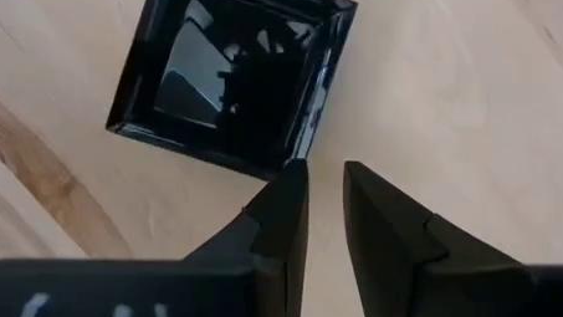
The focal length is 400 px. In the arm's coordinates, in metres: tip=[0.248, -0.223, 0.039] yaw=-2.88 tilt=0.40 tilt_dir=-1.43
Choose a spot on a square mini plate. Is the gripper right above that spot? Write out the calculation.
Square mini plate: at (241, 32)
Where the gripper would land: (318, 168)
Gap right in the image ≈ -0.026 m
Gap up in the image ≈ 0.044 m
Image right, in the arm's axes = (cos(yaw), sin(yaw)) = (cos(-2.88), sin(-2.88)) = (-0.966, -0.259)
Image up, in the arm's axes = (-sin(yaw), cos(yaw)) = (0.259, -0.966)
Move = gap right * image right + gap up * image up = -0.026 * (-0.966, -0.259) + 0.044 * (0.259, -0.966) = (0.037, -0.036) m
Target = tip + move = (0.248, -0.223) + (0.037, -0.036) = (0.285, -0.259) m
Distance to move = sqrt(0.037^2 + (-0.036)^2) = 0.052 m
Lined up (within 0.02 m)? 0.052 >= 0.02, so no
